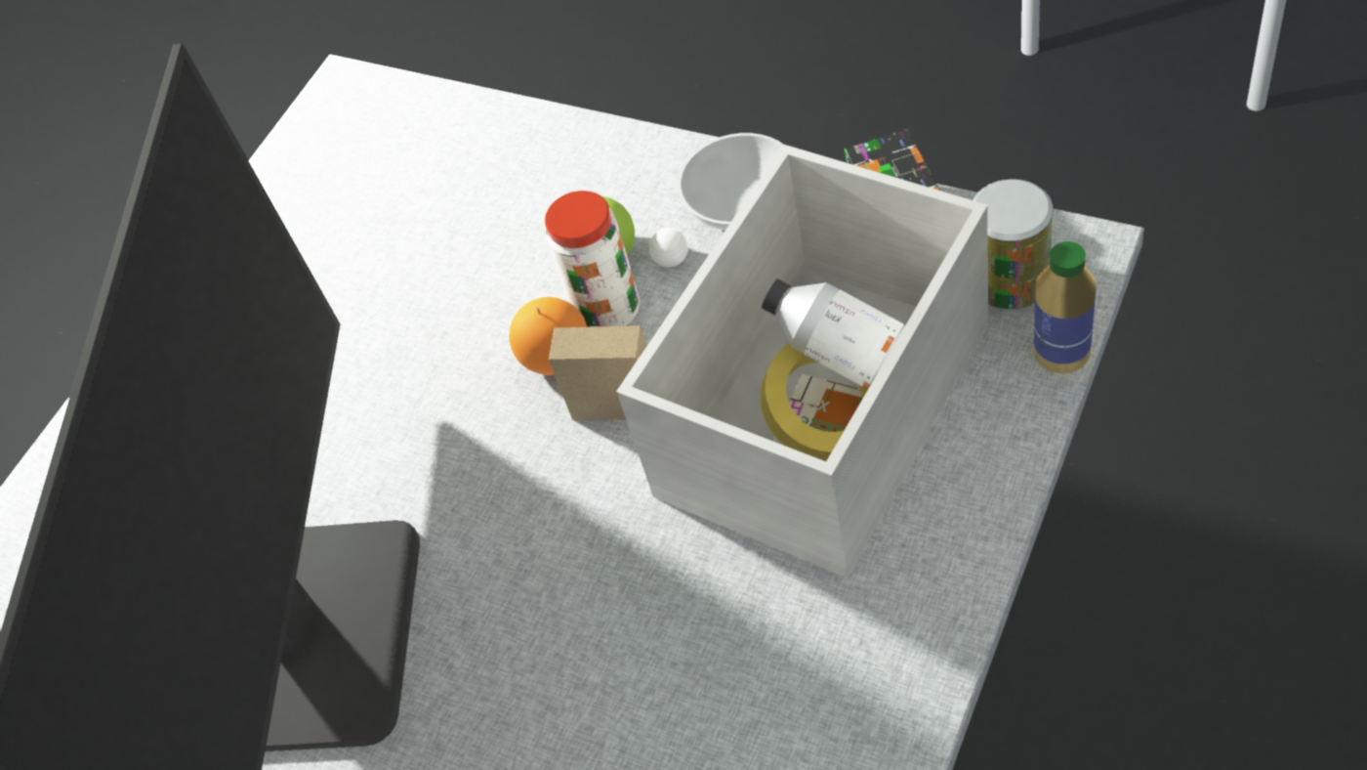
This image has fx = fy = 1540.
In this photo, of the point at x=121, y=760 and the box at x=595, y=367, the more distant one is the box at x=595, y=367.
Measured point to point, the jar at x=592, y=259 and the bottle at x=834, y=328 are 0.26 m apart.
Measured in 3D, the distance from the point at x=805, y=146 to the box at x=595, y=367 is 1.25 m.
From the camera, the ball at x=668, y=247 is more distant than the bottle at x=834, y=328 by 0.23 m.
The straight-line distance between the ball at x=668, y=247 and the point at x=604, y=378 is 0.19 m.
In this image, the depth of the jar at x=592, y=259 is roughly 1.44 m.
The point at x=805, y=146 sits 2.57 m from the camera.
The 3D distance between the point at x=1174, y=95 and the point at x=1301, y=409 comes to 0.63 m.
